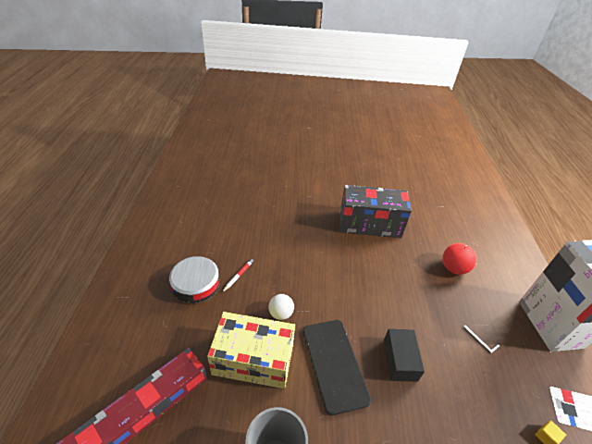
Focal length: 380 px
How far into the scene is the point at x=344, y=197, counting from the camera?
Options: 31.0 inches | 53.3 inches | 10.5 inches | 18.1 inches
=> 31.0 inches
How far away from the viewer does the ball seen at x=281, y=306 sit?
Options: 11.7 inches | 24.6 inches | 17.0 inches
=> 24.6 inches
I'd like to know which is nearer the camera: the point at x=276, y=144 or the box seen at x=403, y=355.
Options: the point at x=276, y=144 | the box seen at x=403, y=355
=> the box seen at x=403, y=355
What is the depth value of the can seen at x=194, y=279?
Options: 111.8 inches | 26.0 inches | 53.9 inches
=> 26.0 inches
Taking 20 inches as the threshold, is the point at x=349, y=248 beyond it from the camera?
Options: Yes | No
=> Yes
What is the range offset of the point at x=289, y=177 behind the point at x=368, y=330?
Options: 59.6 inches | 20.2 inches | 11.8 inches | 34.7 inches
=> 11.8 inches
